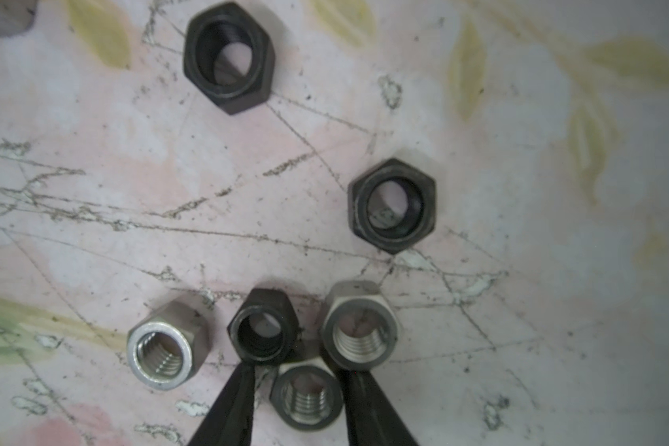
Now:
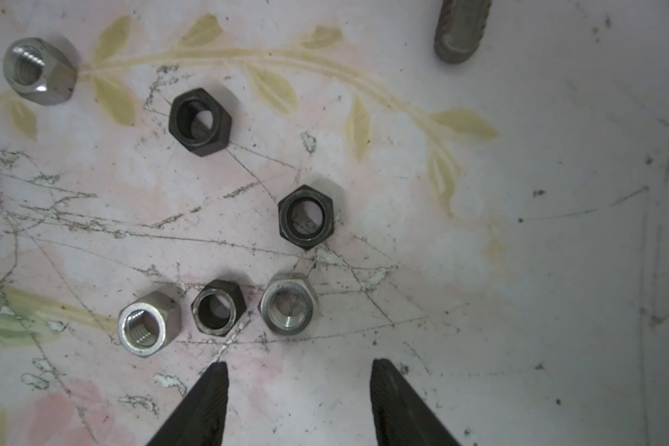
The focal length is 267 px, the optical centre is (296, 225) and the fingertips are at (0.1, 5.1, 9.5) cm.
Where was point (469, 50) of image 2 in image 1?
out of view
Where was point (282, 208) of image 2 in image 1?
[360, 194]
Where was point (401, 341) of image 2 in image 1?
[504, 369]
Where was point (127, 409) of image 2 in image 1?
[145, 439]
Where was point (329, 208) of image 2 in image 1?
[431, 195]
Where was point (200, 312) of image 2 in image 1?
[240, 335]
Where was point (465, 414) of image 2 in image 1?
out of view
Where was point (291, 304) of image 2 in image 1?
[356, 320]
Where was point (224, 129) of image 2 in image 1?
[267, 70]
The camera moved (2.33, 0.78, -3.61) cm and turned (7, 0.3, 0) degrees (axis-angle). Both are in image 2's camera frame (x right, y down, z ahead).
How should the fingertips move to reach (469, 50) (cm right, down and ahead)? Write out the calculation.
In image 1: out of view, so can't triangulate
Depth ≈ 11.1 cm
Right of the camera ≈ 7.2 cm
Down from the camera ≈ -6.8 cm
From the fingertips = (right, down, depth) − fingertips = (7.2, -6.8, 11.1) − (0.1, 5.1, 9.5) = (7.1, -11.9, 1.6) cm
Between the fingers? no
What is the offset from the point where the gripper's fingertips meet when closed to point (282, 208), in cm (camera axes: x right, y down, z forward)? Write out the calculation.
In image 1: (360, 194)
Lens distortion: small
With the camera's turn undone = (360, 194) rotated by (-7, -0.3, 0) degrees = (358, 227)
Parallax in x = 358 − 282 = 76 px
Pixels from centre = 358 − 296 = 62 px
Depth = (focal length × move right − pixels from centre × move ahead) ÷ parallax = (267 × 2.33 − 62 × (-3.61)) ÷ 76 = (622.11 − (-223.82)) ÷ 76 = 845.93 ÷ 76 = 11.1 cm
Right of the camera = (x − centre x) × depth ÷ focal length = (282 − 296) × 11.1 ÷ 267 = -0.6 cm
Down from the camera = (y − centre y) × depth ÷ focal length = (208 − 225) × 11.1 ÷ 267 = -0.7 cm
From the fingertips = (right, down, depth) − fingertips = (-0.6, -0.7, 11.1) − (0.1, 5.1, 9.5) = (-0.7, -5.8, 1.6) cm
Between the fingers? no
